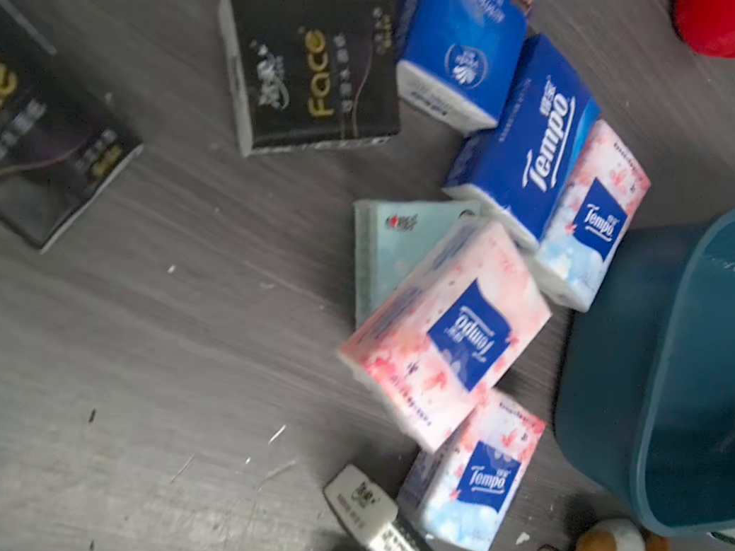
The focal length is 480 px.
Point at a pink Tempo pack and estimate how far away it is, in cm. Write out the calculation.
Pixel: (446, 334)
Endpoints: (385, 403), (521, 257)
Span in pixels = √((521 - 385)² + (403 - 257)²) = 200 px
True span ≈ 7.2 cm
Depth = focal length · true span / span in pixels = 480 · 7.2 / 200 = 17.3 cm
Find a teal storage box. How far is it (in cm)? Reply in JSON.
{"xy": [715, 361], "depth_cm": 35.1}
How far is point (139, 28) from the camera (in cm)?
16.4
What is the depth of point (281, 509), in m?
0.22
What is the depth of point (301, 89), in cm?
16.9
